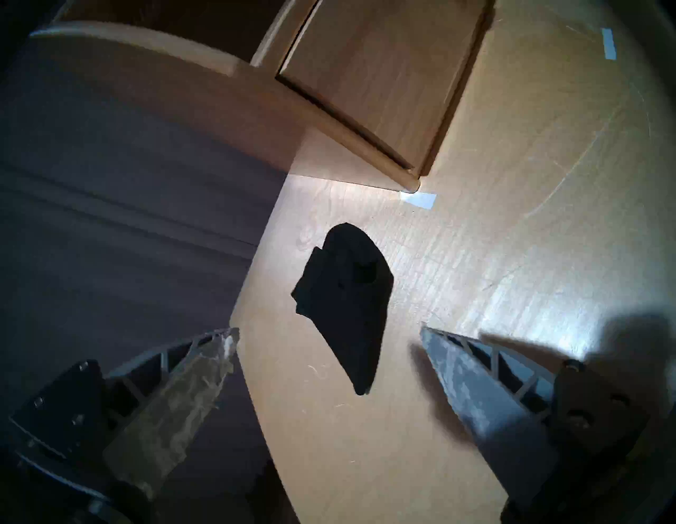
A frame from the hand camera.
The 3D distance between the spot at pixel (397,491) and the spot at pixel (148,201) comes to 105 cm.
The camera's distance to the spot at pixel (270,281) comes out to 45 cm.
Seen from the camera, the spot at pixel (320,288) lies further off than the spot at pixel (397,491) by about 14 cm.
The spot at pixel (148,201) lies at roughly 84 cm from the camera.
The distance between the lens and the spot at pixel (408,75) is 19 cm.
From the camera's viewpoint, the closer of the spot at pixel (279,228) and the spot at pixel (226,60) is the spot at pixel (226,60).
